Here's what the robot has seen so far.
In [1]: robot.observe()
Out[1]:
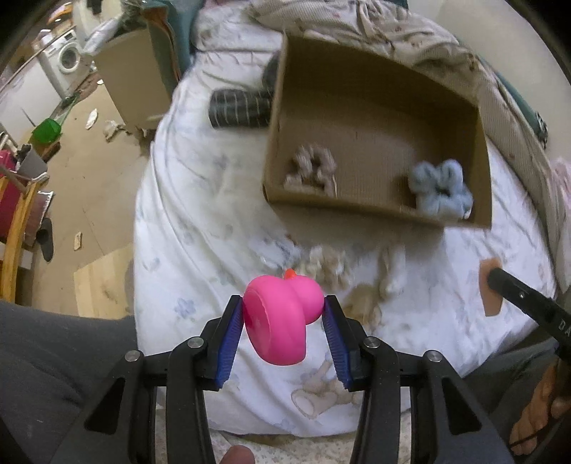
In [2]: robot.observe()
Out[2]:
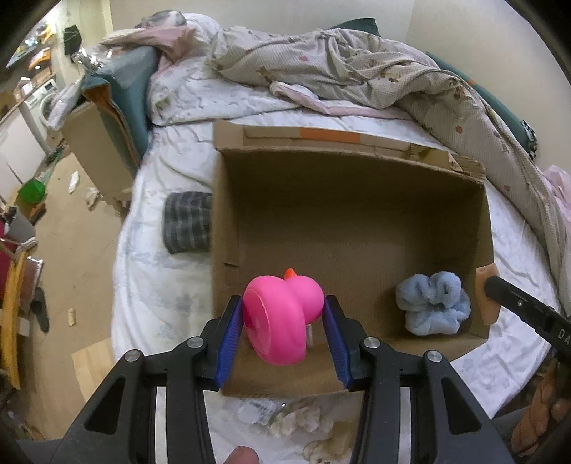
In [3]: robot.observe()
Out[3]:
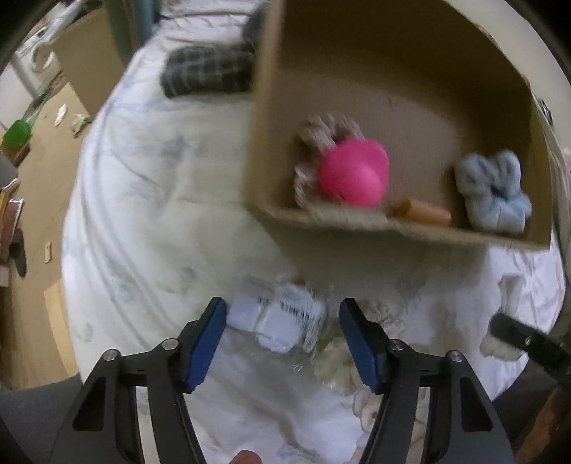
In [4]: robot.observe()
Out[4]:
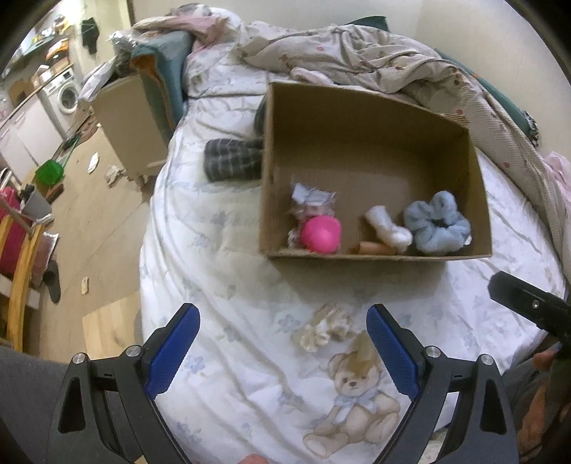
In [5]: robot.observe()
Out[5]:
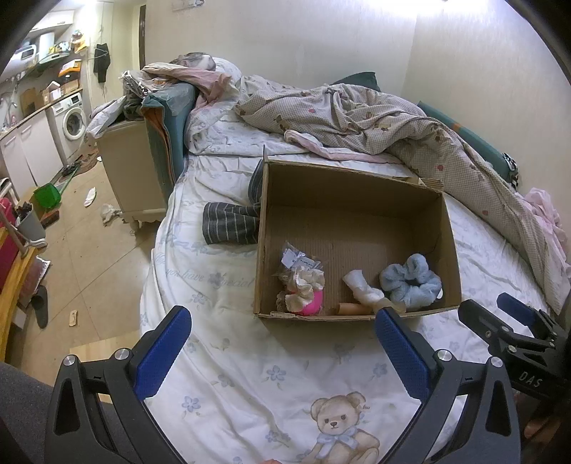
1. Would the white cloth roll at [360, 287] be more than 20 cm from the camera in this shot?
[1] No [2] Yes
2
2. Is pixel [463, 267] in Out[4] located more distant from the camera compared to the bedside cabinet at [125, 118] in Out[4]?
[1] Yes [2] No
2
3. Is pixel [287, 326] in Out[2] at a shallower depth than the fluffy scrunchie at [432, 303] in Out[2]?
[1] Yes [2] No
1
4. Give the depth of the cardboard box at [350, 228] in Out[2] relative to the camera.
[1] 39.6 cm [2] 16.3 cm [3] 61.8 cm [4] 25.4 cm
4
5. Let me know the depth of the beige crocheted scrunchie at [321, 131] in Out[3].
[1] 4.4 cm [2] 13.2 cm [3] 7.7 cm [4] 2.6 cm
2
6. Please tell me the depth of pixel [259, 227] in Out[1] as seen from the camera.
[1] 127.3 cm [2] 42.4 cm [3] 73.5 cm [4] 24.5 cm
4
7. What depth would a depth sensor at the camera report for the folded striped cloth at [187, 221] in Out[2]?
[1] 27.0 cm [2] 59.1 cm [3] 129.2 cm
1
